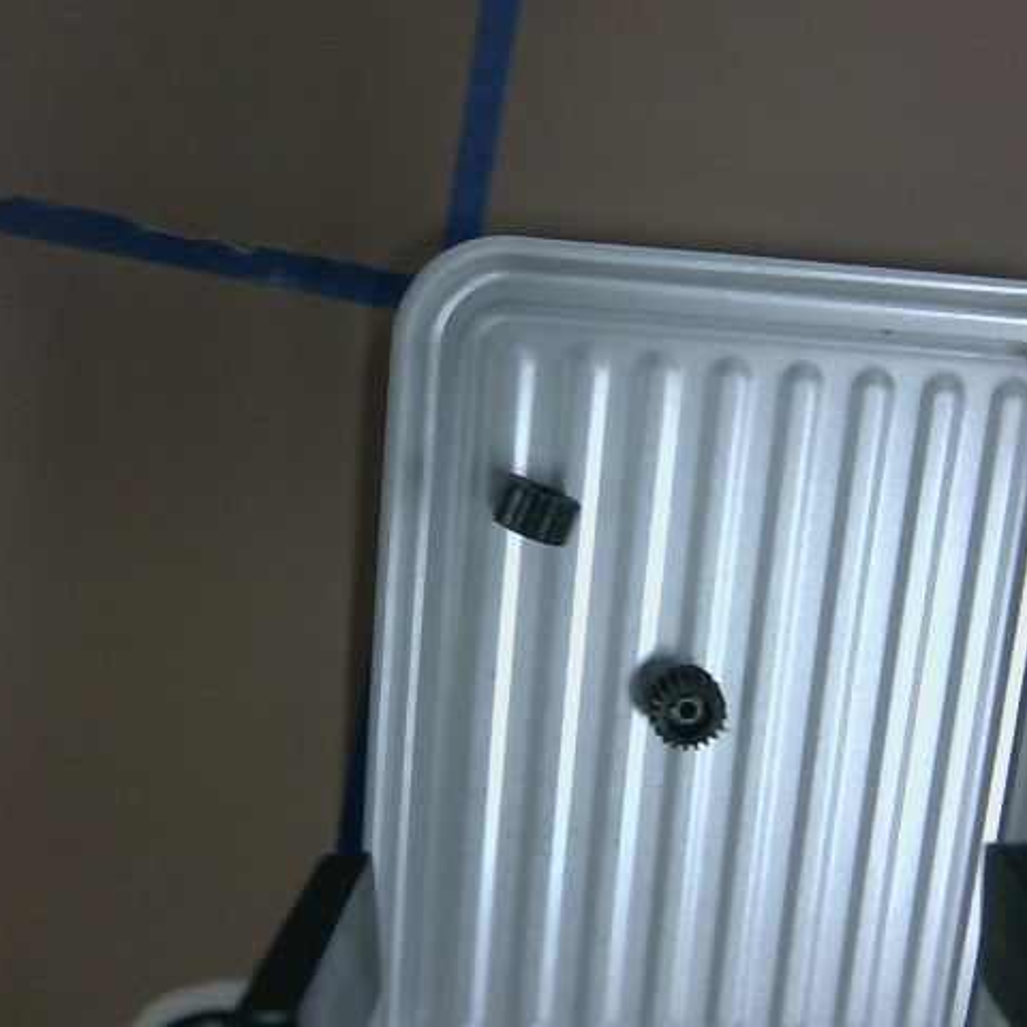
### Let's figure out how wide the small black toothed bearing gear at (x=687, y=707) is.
approximately 2 cm

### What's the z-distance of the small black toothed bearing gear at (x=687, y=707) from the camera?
approximately 27 cm

